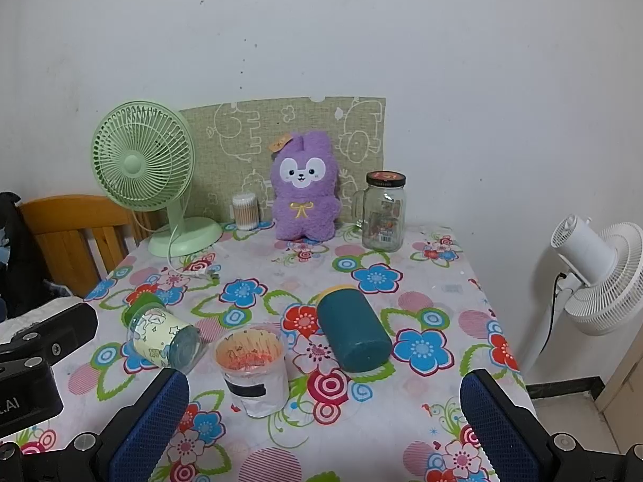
Query: Splitting the image with a vertical line between the teal bottle at pixel column 350, row 333 and the cup, is the cup in the right or left part?
Result: Left.
Query: If you average the pixel positions of the teal bottle at pixel column 350, row 333 and the cup, is the result to the left or right of the teal bottle at pixel column 350, row 333?
Result: Left.
Query: Is the patterned bottle at pixel column 162, row 336 neither right of the centre nor in the exact middle of the photo?
Result: Yes.
Query: On a centred gripper, which side is a bumper pad against the patterned bottle at pixel column 162, row 336 least needed, right or left?
Result: Right.
